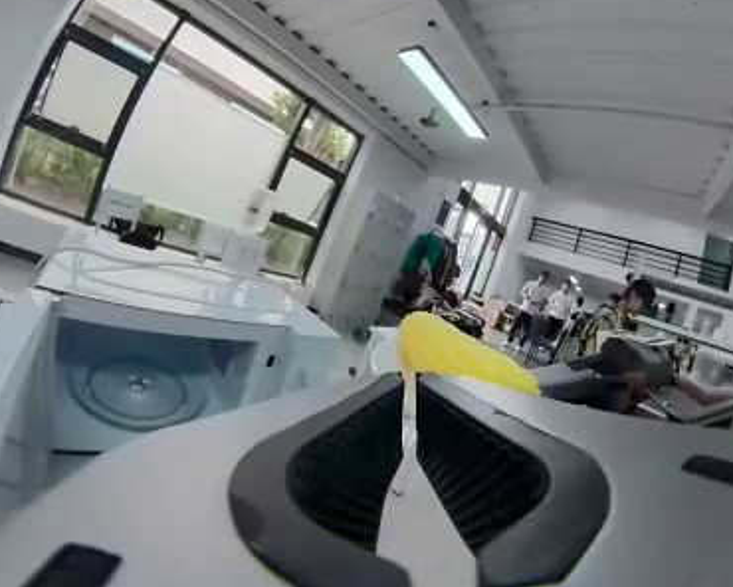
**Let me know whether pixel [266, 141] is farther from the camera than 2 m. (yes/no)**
yes

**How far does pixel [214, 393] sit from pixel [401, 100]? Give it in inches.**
137.3 in

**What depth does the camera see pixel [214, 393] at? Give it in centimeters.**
57.7 cm

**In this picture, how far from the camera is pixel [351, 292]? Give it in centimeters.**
388.2 cm

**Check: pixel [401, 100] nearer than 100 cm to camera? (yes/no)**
no

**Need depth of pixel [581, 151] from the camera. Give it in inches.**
94.7 in

